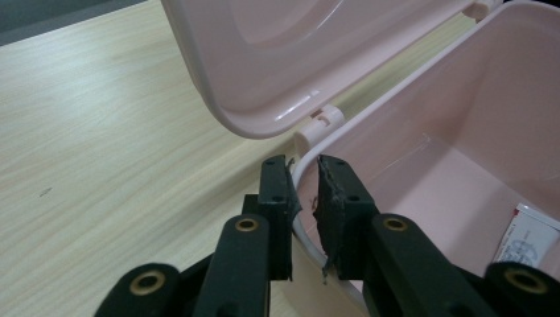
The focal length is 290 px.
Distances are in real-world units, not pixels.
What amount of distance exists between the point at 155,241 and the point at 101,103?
0.500 ft

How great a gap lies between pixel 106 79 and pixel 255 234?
0.974ft

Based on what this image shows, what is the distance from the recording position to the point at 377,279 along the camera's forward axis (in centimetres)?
6.8

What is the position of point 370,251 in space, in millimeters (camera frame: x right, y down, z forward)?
(22, 23, 71)

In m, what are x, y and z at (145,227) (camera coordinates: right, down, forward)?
(-0.099, 0.051, 0.211)

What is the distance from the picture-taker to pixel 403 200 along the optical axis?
9.00 inches

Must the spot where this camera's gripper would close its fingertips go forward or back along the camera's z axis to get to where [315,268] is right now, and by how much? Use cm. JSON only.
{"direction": "back", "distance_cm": 2.5}

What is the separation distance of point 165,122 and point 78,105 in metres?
0.09

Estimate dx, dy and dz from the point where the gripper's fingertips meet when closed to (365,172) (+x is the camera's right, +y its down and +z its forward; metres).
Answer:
(0.054, 0.003, 0.100)

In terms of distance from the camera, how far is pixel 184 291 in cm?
6.0

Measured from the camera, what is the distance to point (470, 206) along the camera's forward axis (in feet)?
0.76

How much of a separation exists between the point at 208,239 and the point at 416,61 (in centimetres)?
30.9

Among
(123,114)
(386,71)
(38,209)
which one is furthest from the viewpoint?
(386,71)

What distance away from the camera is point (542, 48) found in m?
0.18

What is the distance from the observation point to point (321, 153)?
10.5cm

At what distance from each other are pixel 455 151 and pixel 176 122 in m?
0.25

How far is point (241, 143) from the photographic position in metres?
0.26

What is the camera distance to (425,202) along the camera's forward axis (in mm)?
229

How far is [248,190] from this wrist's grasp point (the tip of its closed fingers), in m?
0.12

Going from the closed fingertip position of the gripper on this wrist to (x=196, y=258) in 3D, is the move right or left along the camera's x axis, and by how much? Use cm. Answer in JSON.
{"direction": "left", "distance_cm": 6.9}

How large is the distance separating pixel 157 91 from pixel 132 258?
16.1 centimetres

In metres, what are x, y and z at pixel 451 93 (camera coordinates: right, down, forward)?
(0.131, -0.050, 0.218)

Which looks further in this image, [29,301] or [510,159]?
[510,159]

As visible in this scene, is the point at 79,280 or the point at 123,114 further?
the point at 123,114

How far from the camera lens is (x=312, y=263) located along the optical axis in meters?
0.09

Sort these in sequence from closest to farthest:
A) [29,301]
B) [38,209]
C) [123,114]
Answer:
[29,301] → [38,209] → [123,114]

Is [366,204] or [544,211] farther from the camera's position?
[544,211]
